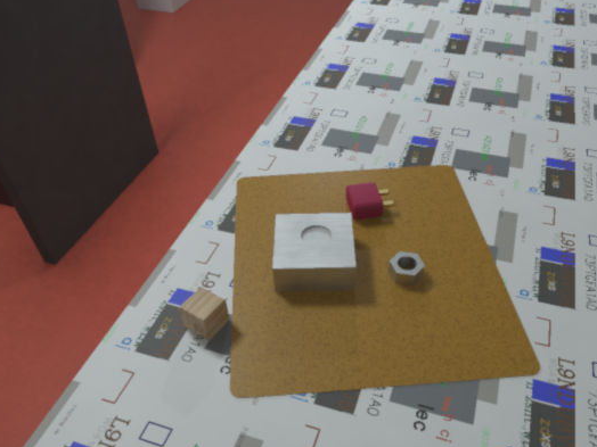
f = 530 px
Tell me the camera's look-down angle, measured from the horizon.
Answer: 42 degrees
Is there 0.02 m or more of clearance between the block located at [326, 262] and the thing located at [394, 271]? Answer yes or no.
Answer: yes
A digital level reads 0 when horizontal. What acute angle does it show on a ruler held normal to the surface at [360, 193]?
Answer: 90 degrees
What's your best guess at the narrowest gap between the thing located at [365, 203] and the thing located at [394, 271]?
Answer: 0.07 m
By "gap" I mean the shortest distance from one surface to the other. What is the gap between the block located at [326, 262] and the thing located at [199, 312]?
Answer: 0.06 m
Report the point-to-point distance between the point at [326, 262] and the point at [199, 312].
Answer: 0.13 m
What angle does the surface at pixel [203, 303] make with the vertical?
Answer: 90 degrees
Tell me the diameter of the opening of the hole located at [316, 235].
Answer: 0.03 m
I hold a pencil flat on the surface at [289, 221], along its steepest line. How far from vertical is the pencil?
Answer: 90 degrees
